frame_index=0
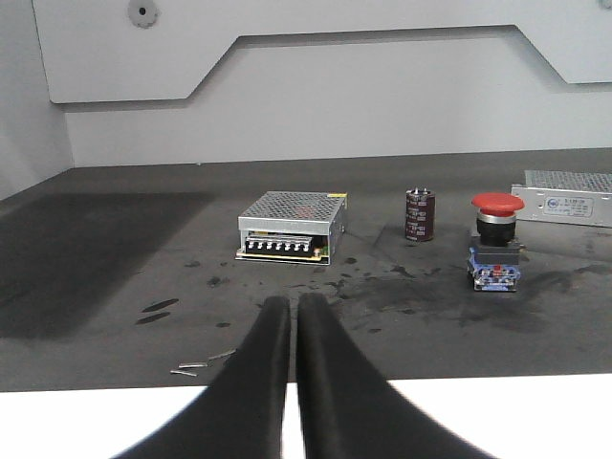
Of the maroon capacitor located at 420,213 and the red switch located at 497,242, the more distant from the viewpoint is the maroon capacitor.
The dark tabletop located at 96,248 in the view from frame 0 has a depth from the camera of twenty-one inches.
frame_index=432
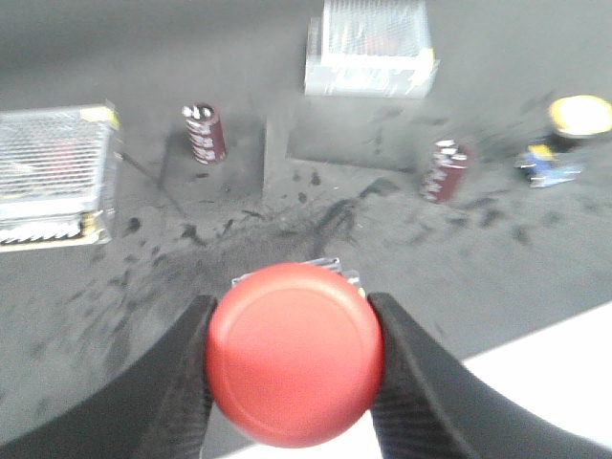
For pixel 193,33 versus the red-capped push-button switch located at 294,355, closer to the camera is the red-capped push-button switch located at 294,355.
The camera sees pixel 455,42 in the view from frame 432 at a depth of twenty-three inches.
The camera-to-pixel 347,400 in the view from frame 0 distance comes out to three inches.
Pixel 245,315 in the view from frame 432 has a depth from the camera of four inches.
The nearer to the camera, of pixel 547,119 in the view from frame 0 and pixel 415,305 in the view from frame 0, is pixel 415,305 in the view from frame 0.
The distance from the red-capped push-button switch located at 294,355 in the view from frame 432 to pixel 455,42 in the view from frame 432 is twenty-two inches.
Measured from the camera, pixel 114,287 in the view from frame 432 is fifteen inches away.
